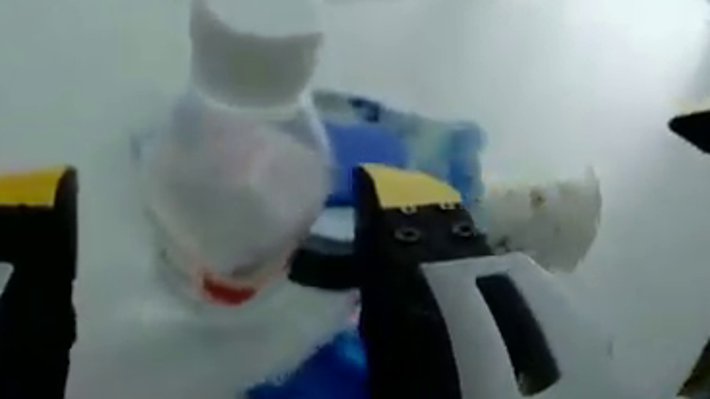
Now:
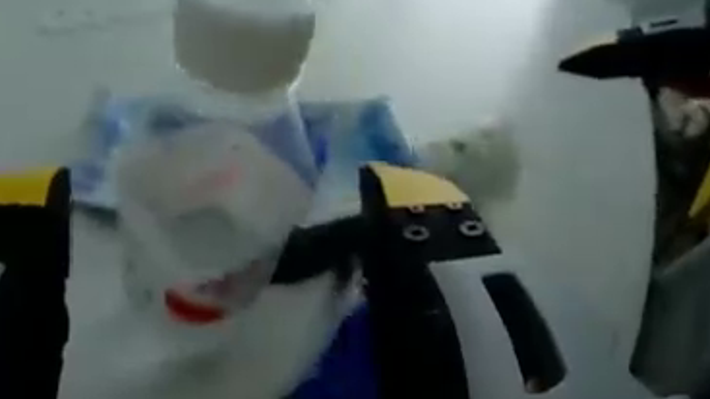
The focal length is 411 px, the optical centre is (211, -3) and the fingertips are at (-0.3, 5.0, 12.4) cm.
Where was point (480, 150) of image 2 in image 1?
[559, 206]
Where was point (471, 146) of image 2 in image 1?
[550, 200]
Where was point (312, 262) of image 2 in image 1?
[345, 278]
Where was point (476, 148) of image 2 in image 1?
[555, 204]
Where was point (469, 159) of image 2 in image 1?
[543, 215]
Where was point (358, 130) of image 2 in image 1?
[439, 155]
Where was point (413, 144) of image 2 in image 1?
[488, 182]
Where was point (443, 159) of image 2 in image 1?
[518, 210]
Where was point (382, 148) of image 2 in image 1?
[458, 178]
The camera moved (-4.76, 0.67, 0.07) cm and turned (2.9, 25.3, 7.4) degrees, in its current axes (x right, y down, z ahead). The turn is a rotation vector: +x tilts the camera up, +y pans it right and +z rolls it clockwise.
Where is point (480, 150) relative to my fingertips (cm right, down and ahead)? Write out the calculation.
In image 1: (559, 206)
Lens distortion: too large to triangulate
Depth by eye ~ 20.7 cm
Right of the camera ~ 17.2 cm
Down from the camera ~ 9.7 cm
From the fingertips = (right, down, depth) - fingertips = (17.2, 9.7, 20.7) - (-0.3, 5.0, 12.4) = (17.5, 4.7, 8.3) cm
Is that point where the fingertips would close? no
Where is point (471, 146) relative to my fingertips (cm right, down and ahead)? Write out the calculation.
In image 1: (550, 200)
Lens distortion: too large to triangulate
Depth by eye ~ 21.0 cm
Right of the camera ~ 16.5 cm
Down from the camera ~ 9.4 cm
From the fingertips = (right, down, depth) - fingertips = (16.5, 9.4, 21.0) - (-0.3, 5.0, 12.4) = (16.8, 4.4, 8.6) cm
Is that point where the fingertips would close? no
